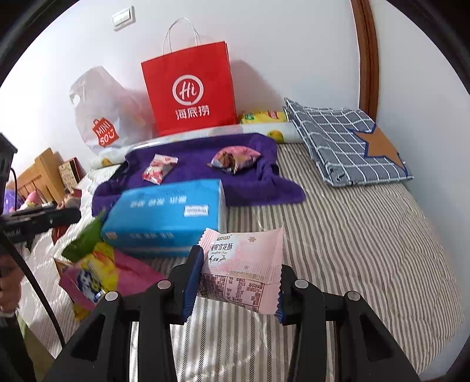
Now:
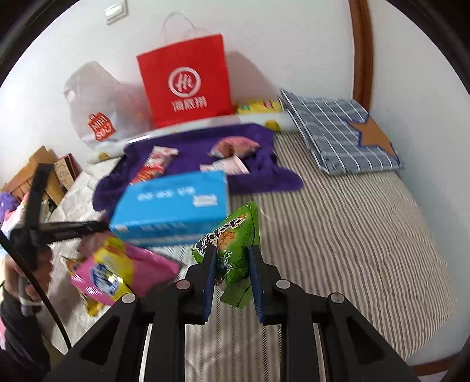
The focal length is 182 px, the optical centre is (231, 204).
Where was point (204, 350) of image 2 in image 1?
[186, 367]
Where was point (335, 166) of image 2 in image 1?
[340, 177]
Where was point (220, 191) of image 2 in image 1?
[213, 201]
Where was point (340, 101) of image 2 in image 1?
[347, 111]
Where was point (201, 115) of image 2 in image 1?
[204, 124]
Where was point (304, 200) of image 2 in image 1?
[305, 213]
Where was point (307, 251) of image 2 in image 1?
[307, 269]
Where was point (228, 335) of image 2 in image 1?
[213, 354]
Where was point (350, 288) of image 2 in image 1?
hidden
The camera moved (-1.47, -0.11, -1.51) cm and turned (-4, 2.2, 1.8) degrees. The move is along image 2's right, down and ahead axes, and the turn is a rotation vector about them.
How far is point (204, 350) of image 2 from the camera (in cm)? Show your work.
Same point in image 1: (186, 367)
Lens distortion: too large to triangulate
Depth ≈ 13.9 cm
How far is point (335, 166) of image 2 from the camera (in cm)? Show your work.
Same point in image 1: (340, 177)
Lens distortion: too large to triangulate
Depth ≈ 28.1 cm
